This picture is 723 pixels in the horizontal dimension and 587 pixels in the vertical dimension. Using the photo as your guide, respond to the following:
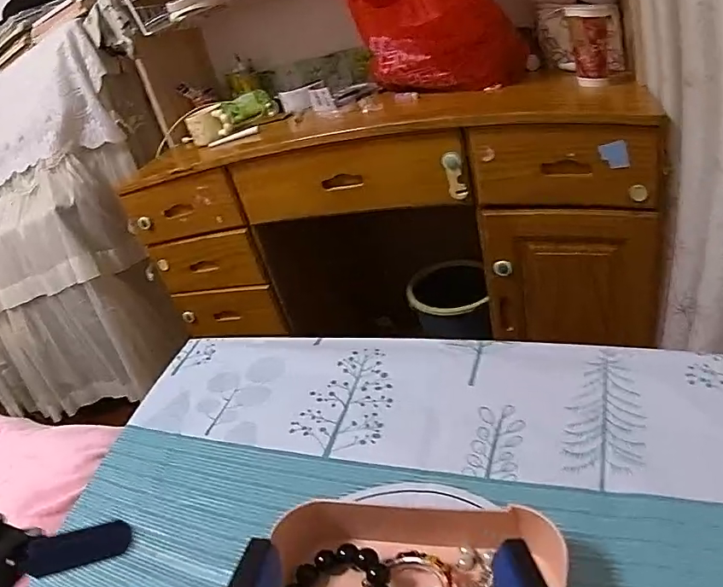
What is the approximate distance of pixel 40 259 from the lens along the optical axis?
1256 mm

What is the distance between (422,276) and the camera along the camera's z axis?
1.387m

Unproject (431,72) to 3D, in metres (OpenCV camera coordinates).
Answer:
(0.132, -0.452, 0.985)

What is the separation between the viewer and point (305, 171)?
1.017 meters

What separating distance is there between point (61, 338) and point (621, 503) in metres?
1.585

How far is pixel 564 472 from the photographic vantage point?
320 millimetres

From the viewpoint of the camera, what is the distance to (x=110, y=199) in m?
1.277

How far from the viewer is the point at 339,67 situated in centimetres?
138.5

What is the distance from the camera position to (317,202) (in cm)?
105.0

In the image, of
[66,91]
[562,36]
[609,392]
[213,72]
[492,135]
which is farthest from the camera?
[213,72]

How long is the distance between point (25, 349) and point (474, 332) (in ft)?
4.683

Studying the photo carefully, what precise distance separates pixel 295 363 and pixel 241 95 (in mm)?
1151

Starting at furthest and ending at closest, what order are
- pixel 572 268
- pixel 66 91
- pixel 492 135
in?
pixel 66 91
pixel 572 268
pixel 492 135

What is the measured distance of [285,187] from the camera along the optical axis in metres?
1.049

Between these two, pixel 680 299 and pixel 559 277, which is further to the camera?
pixel 559 277

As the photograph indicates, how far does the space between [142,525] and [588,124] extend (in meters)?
0.839

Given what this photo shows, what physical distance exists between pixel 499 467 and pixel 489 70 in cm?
87.9

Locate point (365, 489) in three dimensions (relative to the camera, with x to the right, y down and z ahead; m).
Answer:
(0.003, 0.139, 0.353)

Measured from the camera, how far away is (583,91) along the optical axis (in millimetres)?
893

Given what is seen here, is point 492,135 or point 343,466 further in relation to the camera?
point 492,135

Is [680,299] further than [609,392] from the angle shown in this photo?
Yes

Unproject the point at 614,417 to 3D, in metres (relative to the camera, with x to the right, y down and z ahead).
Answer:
(0.187, 0.085, 0.346)

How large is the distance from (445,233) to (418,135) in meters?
0.548
